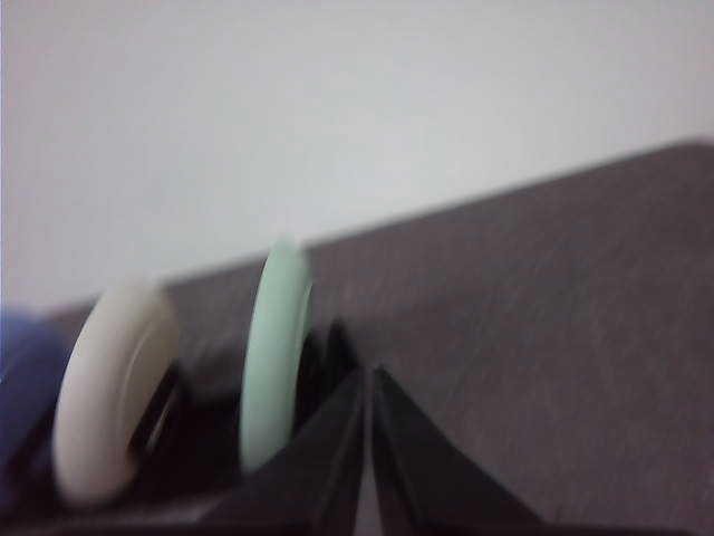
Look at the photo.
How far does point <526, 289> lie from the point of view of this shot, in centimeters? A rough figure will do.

~56 centimeters

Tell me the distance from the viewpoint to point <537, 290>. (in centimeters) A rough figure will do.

~55 centimeters

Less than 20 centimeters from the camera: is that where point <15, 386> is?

No

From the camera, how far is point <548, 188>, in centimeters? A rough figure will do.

~75 centimeters

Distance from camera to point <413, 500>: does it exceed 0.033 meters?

Yes

